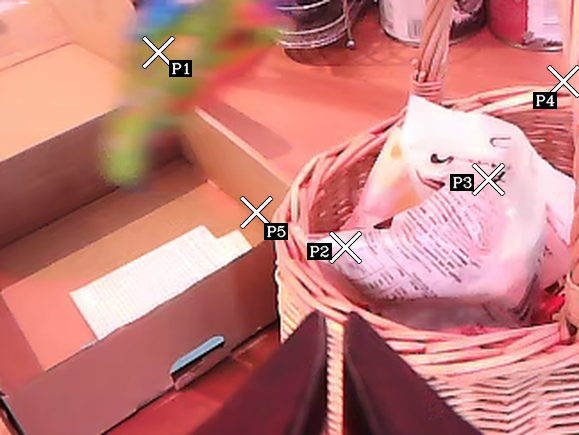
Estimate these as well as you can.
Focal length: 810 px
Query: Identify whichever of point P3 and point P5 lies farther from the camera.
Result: point P5
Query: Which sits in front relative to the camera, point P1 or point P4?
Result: point P1
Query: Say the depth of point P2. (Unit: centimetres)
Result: 33.3 centimetres
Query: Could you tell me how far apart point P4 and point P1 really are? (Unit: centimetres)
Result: 42.1 centimetres
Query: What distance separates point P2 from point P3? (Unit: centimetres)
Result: 6.5 centimetres
